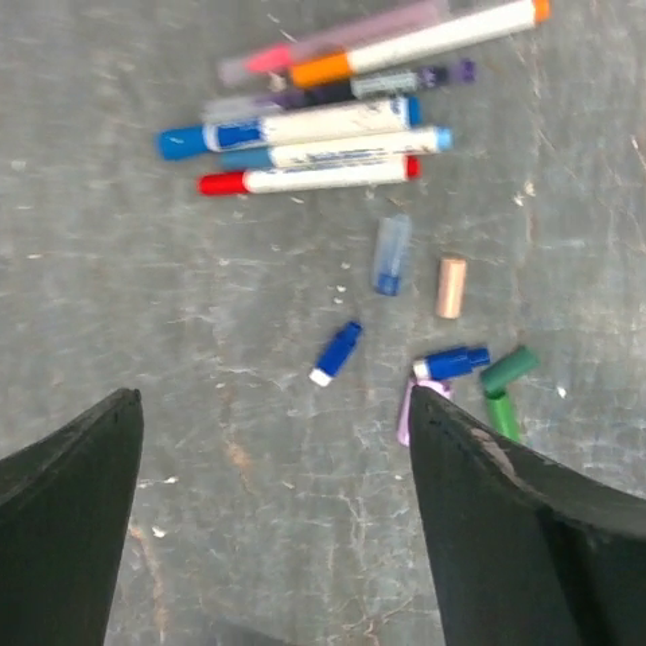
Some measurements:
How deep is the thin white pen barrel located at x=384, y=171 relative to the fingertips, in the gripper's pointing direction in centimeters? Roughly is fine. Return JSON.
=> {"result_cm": 17}
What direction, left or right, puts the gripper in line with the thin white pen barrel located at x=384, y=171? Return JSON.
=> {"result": "right"}
